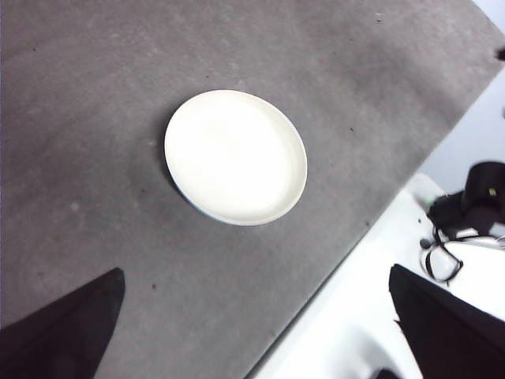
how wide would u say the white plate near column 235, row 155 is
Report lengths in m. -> 0.198 m
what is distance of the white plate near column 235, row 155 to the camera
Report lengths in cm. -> 51.1 cm
